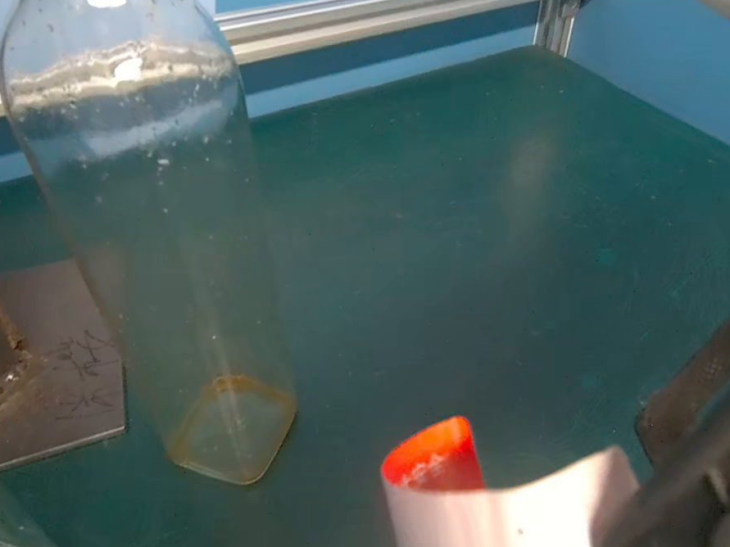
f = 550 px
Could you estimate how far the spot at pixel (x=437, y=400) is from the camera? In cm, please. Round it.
I'd estimate 30 centimetres.

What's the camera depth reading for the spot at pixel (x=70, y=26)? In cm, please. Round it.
About 15 centimetres.

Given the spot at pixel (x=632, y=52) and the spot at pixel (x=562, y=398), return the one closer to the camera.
It looks like the spot at pixel (x=562, y=398) is nearer.

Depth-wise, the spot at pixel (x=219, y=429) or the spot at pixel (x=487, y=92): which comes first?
The closer one is the spot at pixel (x=219, y=429).

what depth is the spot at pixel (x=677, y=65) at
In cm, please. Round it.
55 centimetres.

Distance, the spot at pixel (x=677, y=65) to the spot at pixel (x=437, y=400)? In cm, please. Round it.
The distance is about 47 centimetres.

